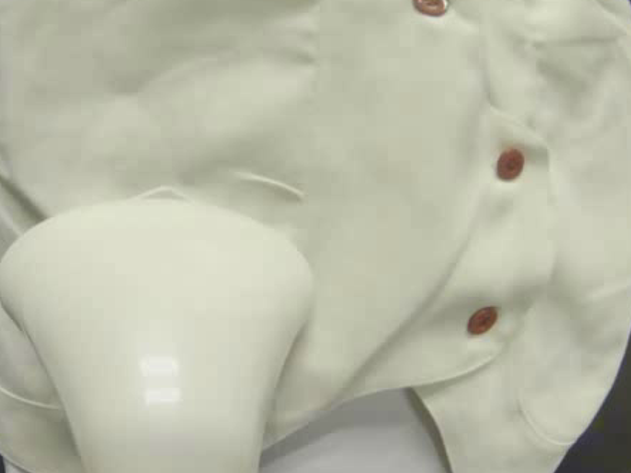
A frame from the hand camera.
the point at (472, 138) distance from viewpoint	6.8 in.
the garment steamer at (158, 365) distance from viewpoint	3.8 in.
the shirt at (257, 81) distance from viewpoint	5.9 in.
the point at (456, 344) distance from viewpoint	7.5 in.
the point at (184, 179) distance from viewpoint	5.8 in.
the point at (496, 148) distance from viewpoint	7.0 in.
